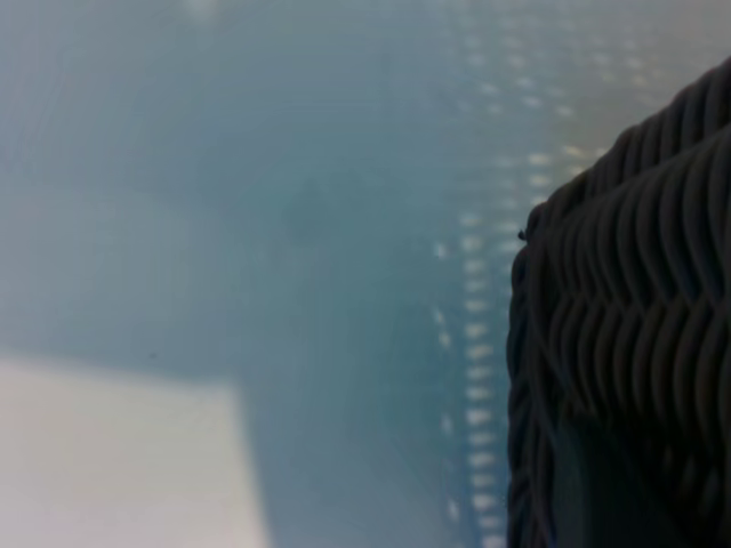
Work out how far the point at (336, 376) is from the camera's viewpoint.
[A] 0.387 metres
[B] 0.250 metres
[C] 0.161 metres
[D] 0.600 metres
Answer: C
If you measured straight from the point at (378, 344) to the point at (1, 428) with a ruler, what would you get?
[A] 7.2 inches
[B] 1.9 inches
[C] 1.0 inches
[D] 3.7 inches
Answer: D
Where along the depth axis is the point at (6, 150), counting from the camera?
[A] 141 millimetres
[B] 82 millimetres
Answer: A
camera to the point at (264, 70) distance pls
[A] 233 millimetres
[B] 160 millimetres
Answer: B
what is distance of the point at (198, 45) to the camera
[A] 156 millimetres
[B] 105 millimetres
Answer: A
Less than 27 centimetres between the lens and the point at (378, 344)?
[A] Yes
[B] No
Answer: A
